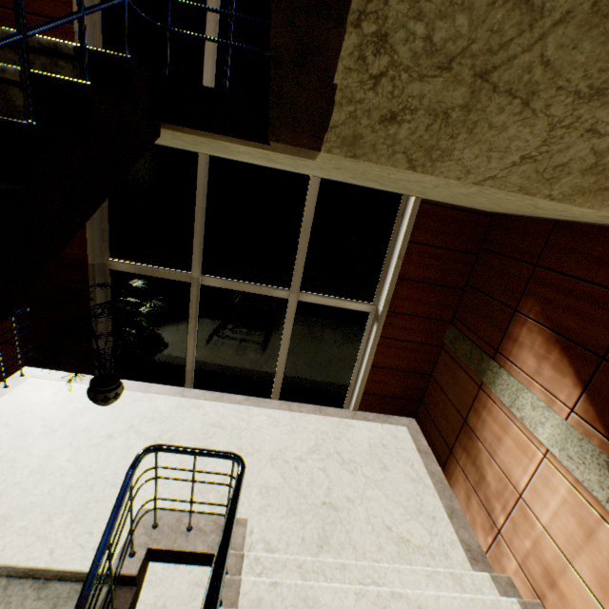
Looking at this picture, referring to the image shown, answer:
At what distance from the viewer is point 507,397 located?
3.16 metres

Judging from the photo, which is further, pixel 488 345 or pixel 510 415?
pixel 488 345

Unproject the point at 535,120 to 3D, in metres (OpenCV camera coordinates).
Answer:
(0.87, -0.70, 1.15)

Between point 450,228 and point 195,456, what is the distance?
3.86 meters

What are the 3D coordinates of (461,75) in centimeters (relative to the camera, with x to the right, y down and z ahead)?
(53, -77, 103)

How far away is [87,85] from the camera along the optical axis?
1056 mm

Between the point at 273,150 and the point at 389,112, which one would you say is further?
the point at 273,150

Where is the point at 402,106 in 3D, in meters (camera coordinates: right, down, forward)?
(0.38, -0.76, 1.17)

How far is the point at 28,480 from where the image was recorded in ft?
9.84

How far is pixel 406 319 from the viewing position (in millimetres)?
4387

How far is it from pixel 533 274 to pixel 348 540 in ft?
10.7

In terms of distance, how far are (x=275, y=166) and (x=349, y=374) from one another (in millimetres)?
3263

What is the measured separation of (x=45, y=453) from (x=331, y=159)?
413 cm

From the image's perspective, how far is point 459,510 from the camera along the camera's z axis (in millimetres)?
3574

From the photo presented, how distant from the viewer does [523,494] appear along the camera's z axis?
2.83 meters

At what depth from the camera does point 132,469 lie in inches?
89.2

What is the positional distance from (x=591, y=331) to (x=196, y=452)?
3.37 metres

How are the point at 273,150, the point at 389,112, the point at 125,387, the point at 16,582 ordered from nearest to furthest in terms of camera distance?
1. the point at 389,112
2. the point at 273,150
3. the point at 16,582
4. the point at 125,387

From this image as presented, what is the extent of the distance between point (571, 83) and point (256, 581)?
10.9ft

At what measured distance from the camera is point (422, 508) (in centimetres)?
351

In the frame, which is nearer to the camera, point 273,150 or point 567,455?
point 273,150

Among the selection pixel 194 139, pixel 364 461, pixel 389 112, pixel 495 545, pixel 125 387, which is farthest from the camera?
pixel 125 387

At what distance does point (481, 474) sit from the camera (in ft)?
11.1
